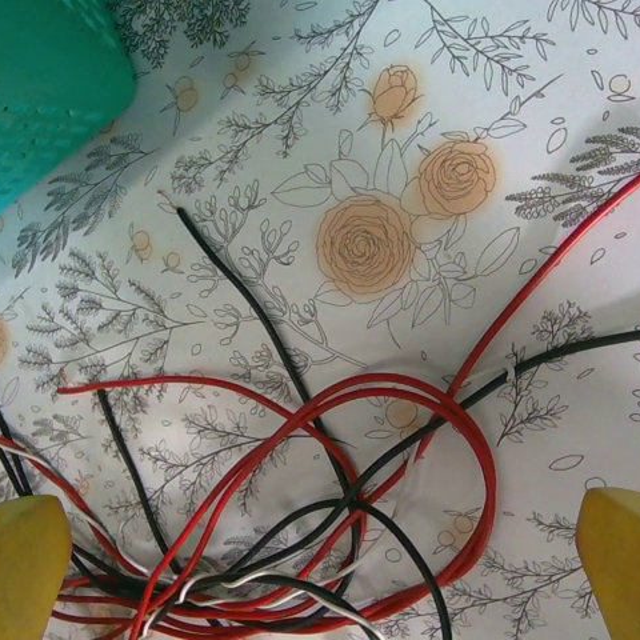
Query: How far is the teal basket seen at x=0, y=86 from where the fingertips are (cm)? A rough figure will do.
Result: Roughly 17 centimeters
